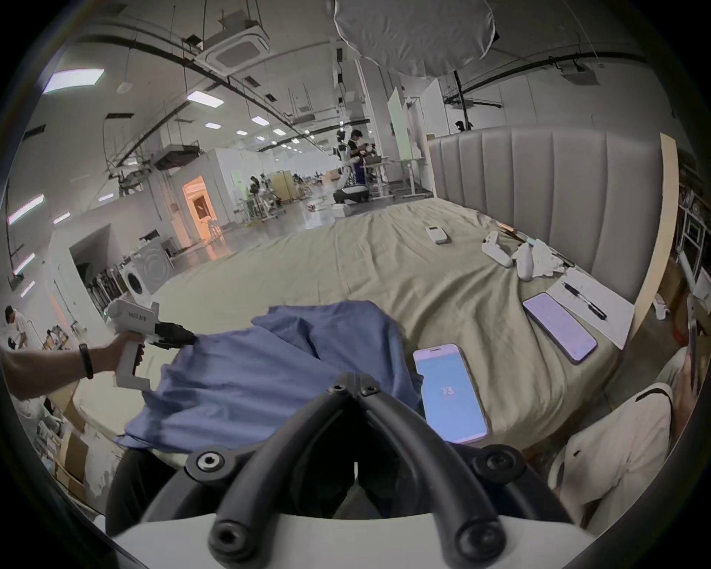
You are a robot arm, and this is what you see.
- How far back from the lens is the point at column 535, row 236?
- around 47.6 centimeters
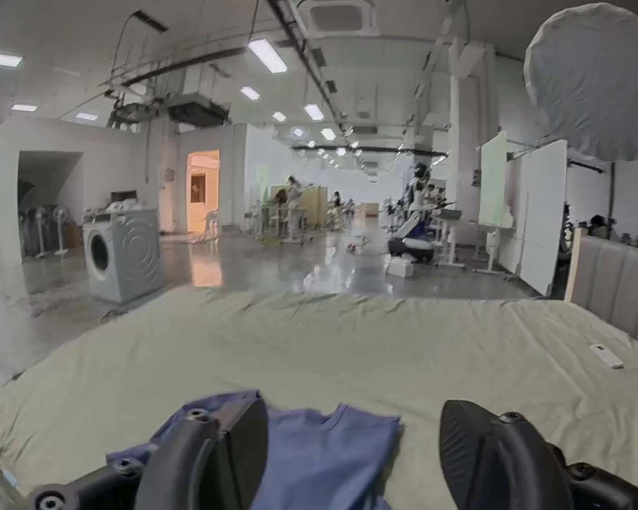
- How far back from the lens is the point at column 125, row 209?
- around 219.1 centimeters
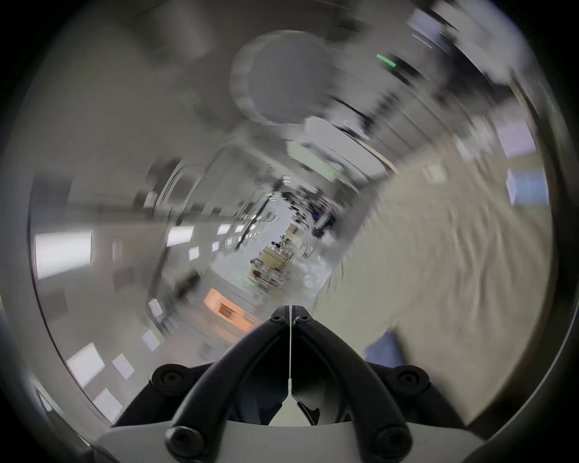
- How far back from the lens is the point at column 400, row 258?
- around 56.0 centimeters
